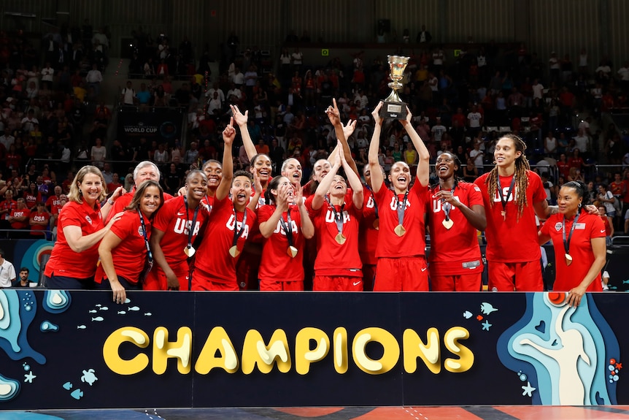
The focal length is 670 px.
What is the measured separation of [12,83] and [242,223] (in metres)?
16.5

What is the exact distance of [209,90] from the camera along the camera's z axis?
20.7 m

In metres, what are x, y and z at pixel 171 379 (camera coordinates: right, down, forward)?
(-1.22, 1.45, 5.76)

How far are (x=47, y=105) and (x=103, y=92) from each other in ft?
7.46

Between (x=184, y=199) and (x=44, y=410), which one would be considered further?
(x=184, y=199)

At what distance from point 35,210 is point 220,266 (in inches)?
381

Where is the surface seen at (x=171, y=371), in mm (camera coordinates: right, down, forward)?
(-1230, 1383, 5766)

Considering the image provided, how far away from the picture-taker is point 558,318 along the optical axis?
19.6ft

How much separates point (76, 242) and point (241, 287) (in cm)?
190

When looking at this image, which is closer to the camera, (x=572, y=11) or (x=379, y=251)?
(x=379, y=251)

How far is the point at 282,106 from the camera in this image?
20422mm

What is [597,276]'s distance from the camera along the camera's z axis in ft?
22.0

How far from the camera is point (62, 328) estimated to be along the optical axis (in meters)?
5.69

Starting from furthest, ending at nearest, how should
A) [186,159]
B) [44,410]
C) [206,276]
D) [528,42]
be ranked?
1. [528,42]
2. [186,159]
3. [206,276]
4. [44,410]

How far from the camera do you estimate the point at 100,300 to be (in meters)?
5.74

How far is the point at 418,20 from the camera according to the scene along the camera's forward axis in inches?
969

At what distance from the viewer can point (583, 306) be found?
6.01 m

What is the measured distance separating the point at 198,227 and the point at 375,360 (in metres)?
2.14

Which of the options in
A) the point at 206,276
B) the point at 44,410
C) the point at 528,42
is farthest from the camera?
the point at 528,42

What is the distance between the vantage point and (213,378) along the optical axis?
580cm

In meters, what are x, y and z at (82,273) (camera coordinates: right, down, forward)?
(-2.14, 0.58, 6.19)

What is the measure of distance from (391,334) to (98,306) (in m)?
2.54

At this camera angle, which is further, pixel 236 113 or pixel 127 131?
pixel 127 131
